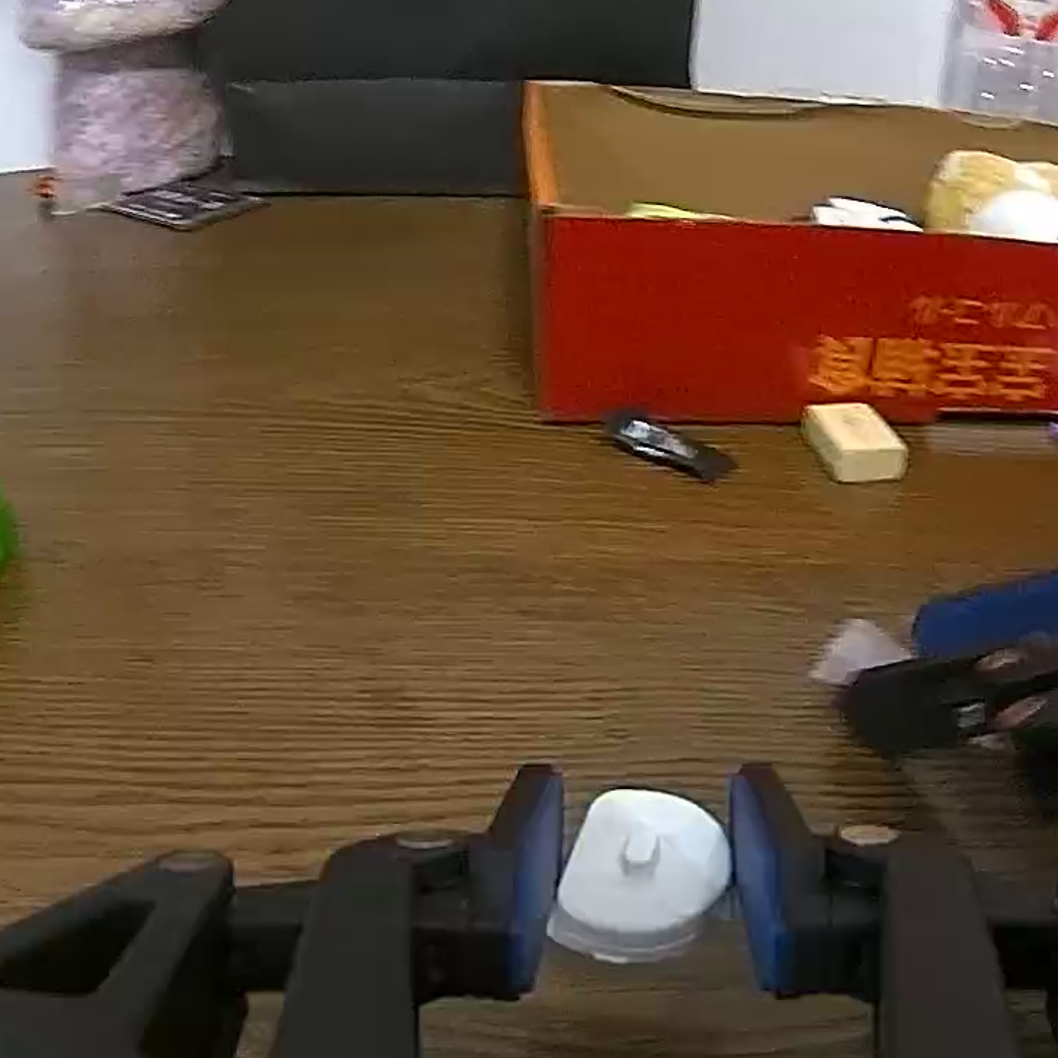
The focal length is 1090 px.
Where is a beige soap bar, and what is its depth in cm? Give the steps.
Location: (845, 435)
Edges: (808, 443), (903, 443)
Apparent span = 903 - 808 = 95 px
True span ~ 2.9 cm
Distance from the camera = focal length * true span / apparent span = 1090 * 2.9 / 95 = 33.3 cm
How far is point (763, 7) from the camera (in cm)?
61.8
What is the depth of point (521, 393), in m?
0.360
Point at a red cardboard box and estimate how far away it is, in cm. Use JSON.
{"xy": [756, 317], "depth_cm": 32.5}
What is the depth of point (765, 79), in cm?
64.4
